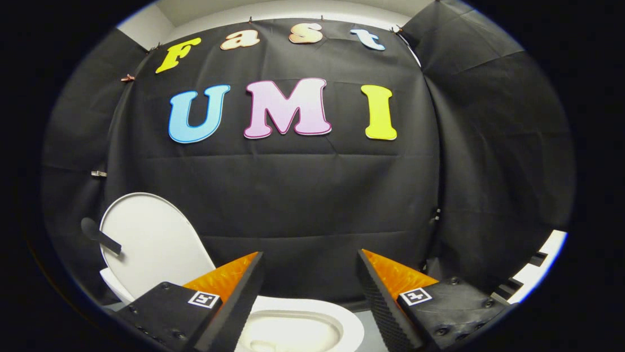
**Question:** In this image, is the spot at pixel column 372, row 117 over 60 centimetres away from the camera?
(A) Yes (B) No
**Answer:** (A)

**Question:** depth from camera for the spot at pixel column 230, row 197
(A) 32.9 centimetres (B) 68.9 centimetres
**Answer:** (B)

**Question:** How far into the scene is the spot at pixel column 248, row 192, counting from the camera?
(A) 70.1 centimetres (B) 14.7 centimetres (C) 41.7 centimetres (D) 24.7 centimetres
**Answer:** (A)

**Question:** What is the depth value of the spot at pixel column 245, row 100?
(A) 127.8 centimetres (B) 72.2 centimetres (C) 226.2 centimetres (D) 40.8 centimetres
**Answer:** (B)

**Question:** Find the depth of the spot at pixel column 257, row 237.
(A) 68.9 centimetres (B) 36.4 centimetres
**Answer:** (A)

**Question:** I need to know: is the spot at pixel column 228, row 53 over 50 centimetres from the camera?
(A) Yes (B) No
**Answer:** (A)

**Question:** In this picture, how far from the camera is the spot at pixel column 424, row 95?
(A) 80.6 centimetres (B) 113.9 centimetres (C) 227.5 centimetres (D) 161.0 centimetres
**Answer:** (A)

